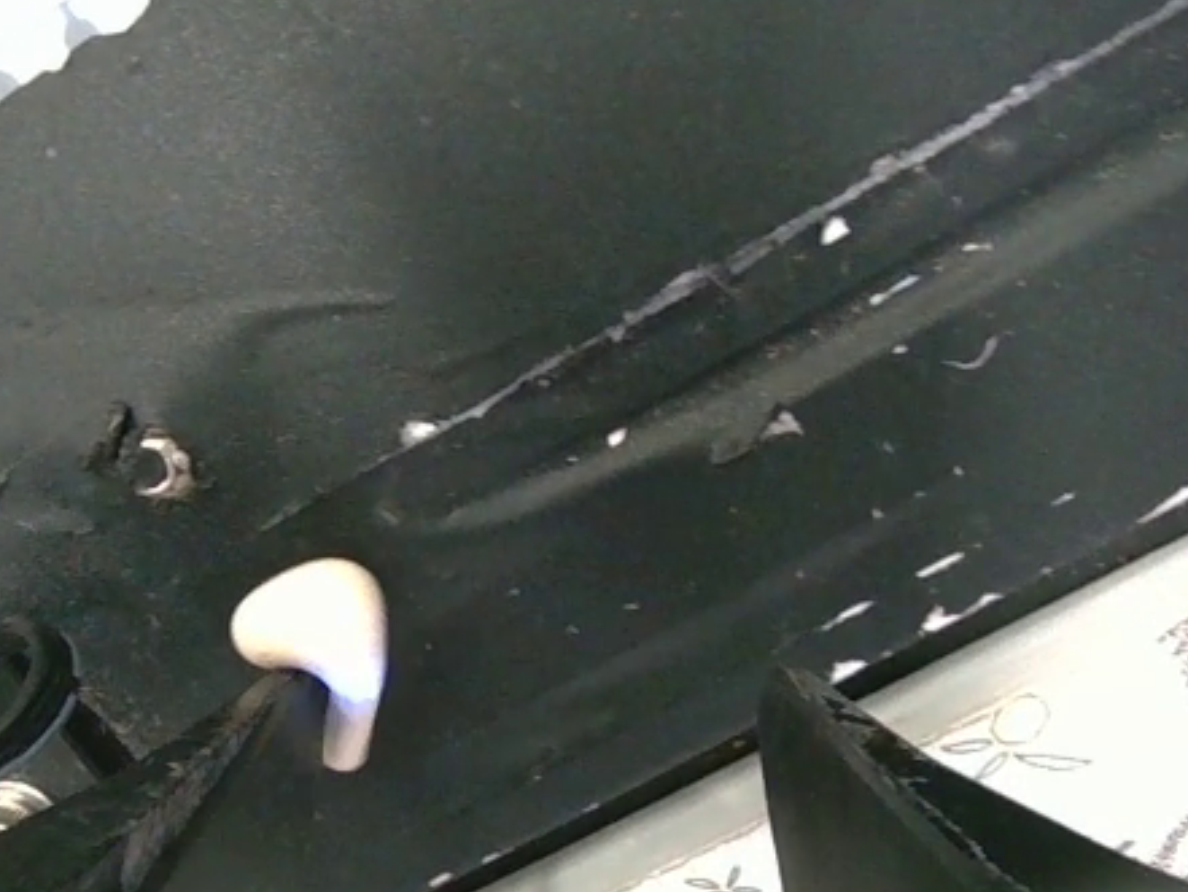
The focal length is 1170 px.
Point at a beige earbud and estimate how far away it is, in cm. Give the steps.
Position in the image: (313, 615)
Edges: (278, 578), (376, 706)
Apparent size = √((376 − 278)² + (706 − 578)²) = 161 px
Physical size ≈ 2.1 cm
Distance = focal length × physical size ÷ apparent size = 1170 × 2.1 ÷ 161 = 15.3 cm
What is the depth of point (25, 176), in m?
0.133
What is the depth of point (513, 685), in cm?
16.0
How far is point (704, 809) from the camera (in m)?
0.171
